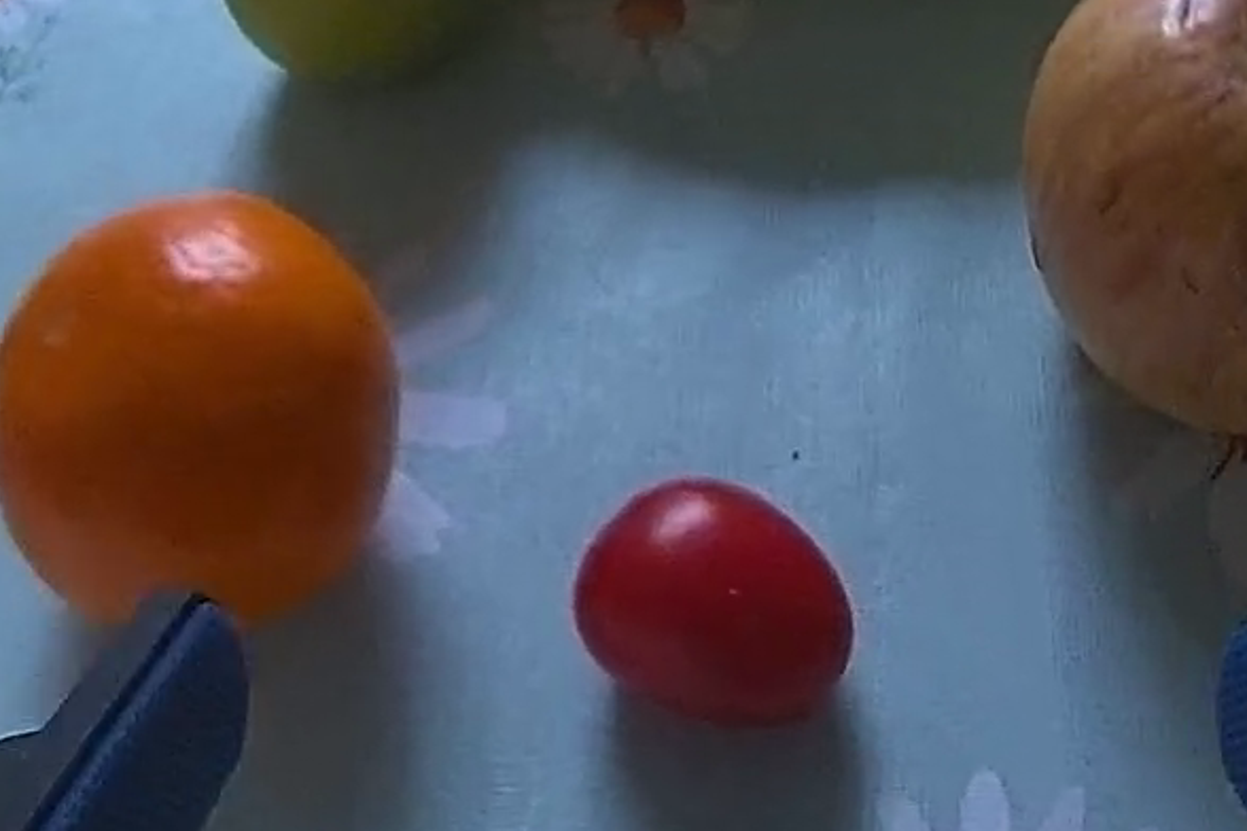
Need depth of the red tomato @ (x=705, y=594) from the camera.
a. 3 in
b. 6 in
Answer: b. 6 in
how wide is the red tomato @ (x=705, y=594), more than 2.7 in?
a. Yes
b. No
Answer: b. No
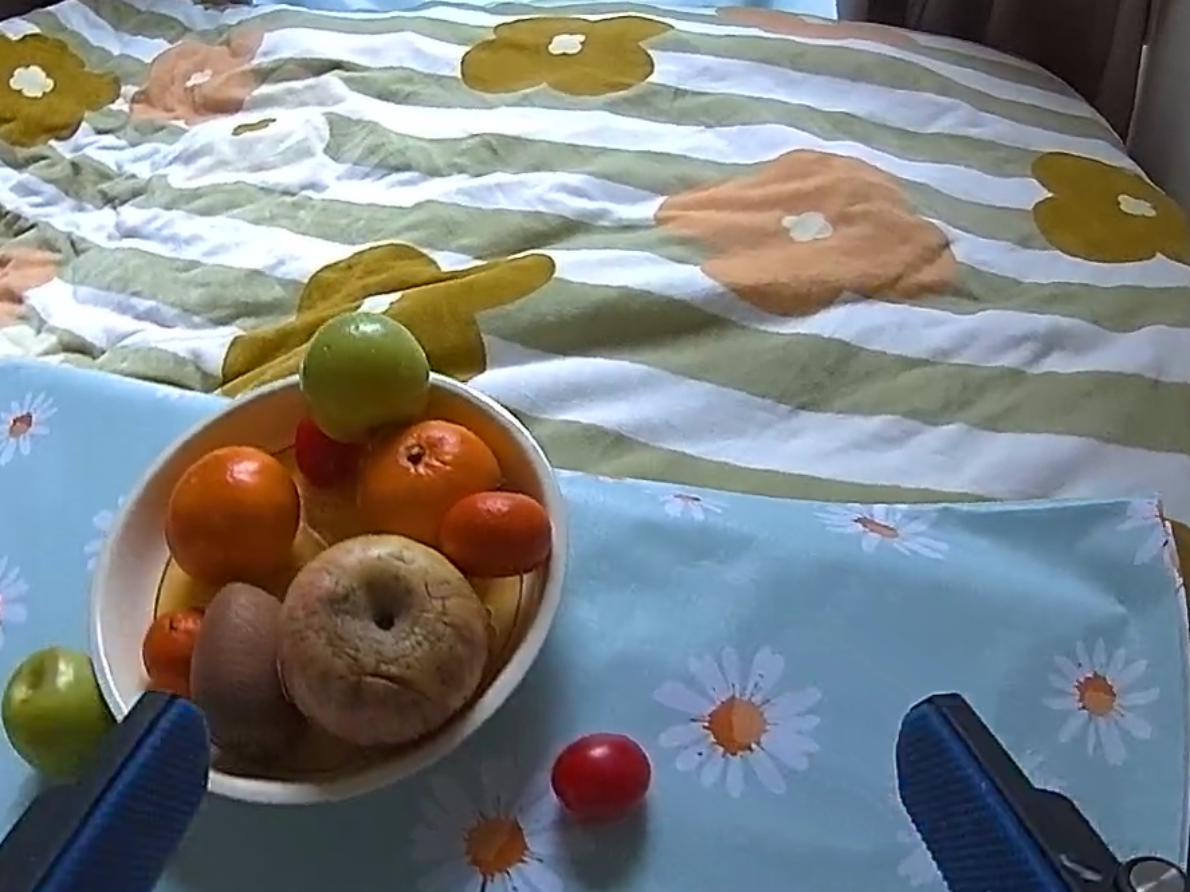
Need depth of the striped flowered quilt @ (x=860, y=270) from the camera.
a. 27 in
b. 52 in
c. 14 in
Answer: a. 27 in
how wide is the cherry tomato @ (x=599, y=779), more than 2 in?
a. Yes
b. No
Answer: b. No
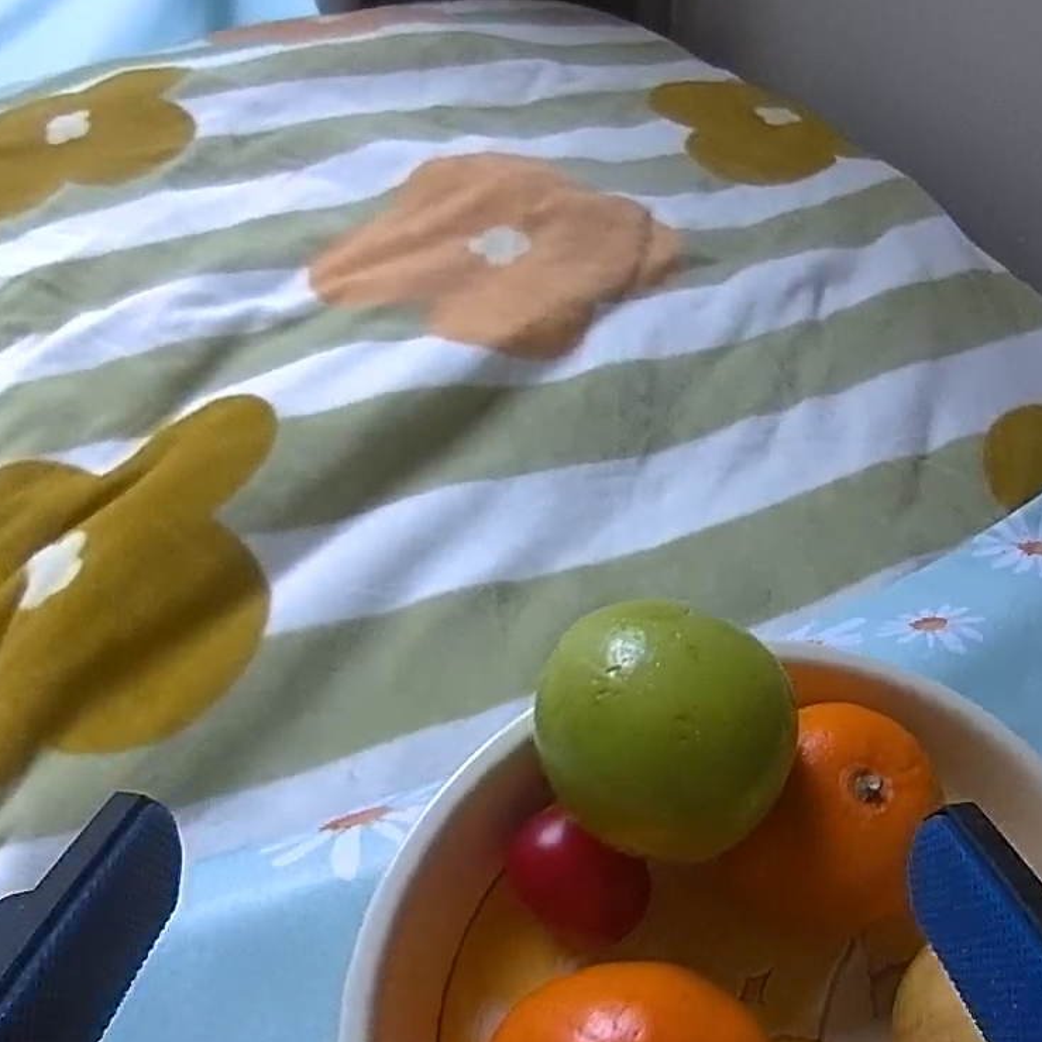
Need depth of the red cherry tomato @ (x=590, y=891) from the camera.
a. 7 in
b. 17 in
c. 11 in
Answer: a. 7 in
how wide is the small green fruit @ (x=667, y=714), more than 3.7 in?
a. Yes
b. No
Answer: b. No
